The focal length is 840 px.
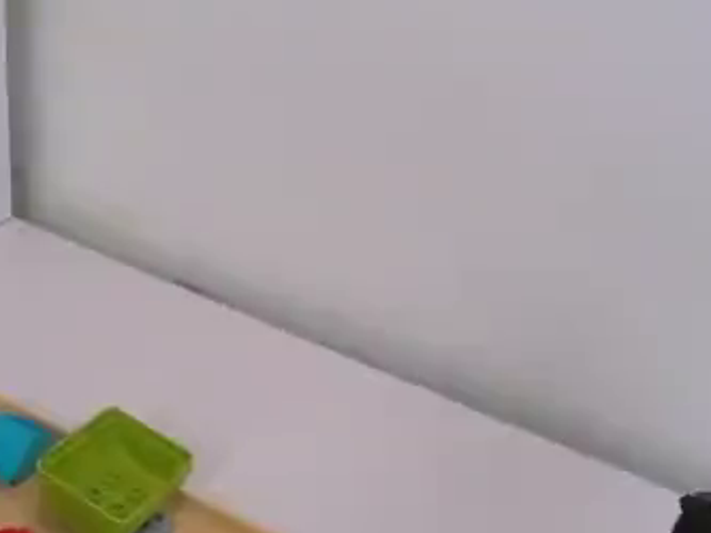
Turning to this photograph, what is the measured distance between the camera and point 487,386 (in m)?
0.64

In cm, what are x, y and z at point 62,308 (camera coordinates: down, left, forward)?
(3.2, 22.5, 62.4)

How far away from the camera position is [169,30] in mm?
606

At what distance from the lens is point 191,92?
0.62m

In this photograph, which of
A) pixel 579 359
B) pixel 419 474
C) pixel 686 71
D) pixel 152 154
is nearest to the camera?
pixel 686 71

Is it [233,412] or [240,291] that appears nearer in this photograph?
[233,412]

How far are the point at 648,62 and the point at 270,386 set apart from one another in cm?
32.3

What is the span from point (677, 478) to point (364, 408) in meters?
0.23

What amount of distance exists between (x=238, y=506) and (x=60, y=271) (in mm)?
274

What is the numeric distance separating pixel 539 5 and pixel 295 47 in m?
0.17

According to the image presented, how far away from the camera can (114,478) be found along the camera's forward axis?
459mm

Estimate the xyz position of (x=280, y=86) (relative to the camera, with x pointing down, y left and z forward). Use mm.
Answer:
(-130, 54, 593)

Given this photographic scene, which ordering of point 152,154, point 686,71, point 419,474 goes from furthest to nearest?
point 152,154, point 419,474, point 686,71

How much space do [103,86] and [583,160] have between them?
0.37 m

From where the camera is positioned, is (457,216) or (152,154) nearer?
(457,216)

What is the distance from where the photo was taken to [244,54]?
0.59 metres

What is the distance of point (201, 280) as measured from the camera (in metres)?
0.70

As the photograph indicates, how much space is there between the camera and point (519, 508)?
0.55 metres

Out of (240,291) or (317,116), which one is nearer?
(317,116)

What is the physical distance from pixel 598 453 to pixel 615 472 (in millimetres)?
37

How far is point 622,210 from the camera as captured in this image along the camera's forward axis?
0.55 m

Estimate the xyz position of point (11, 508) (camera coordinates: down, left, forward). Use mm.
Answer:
(139, 196, 461)

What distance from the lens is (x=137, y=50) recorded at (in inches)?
24.54
